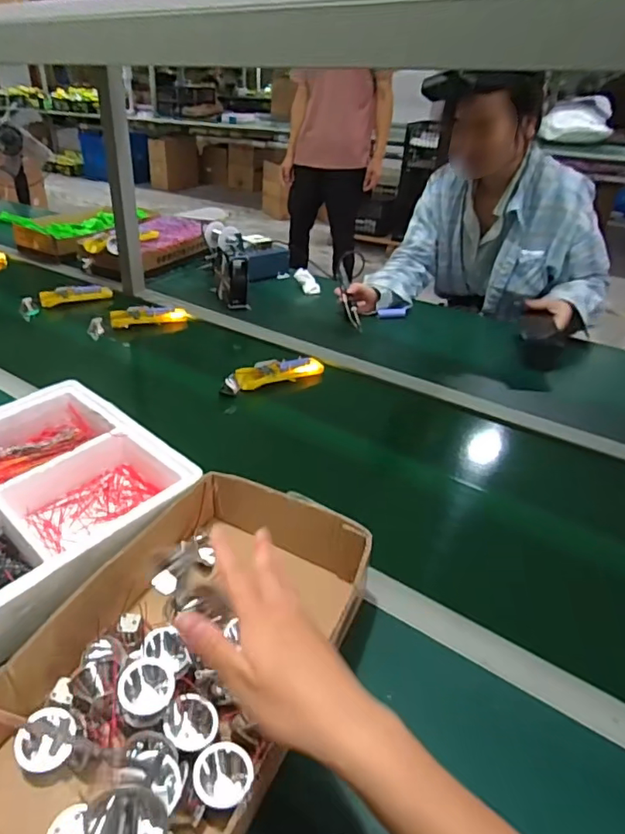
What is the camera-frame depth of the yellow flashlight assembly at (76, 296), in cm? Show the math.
Opposite edges: (38, 300), (111, 289)
Real span across the line of sight ≈ 17.9 cm
Span in pixels = sqrt((111 - 38)^2 + (300 - 289)^2) = 74 px
Focal length ≈ 530 px
Depth = focal length * real span / span in pixels = 530 * 17.9 / 74 = 128.2 cm
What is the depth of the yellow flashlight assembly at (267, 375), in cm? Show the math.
Opposite edges: (221, 388), (324, 366)
Real span across the line of sight ≈ 19.5 cm
Span in pixels = sqrt((324 - 221)^2 + (388 - 366)^2) = 105 px
Depth = focal length * real span / span in pixels = 530 * 19.5 / 105 = 98.4 cm
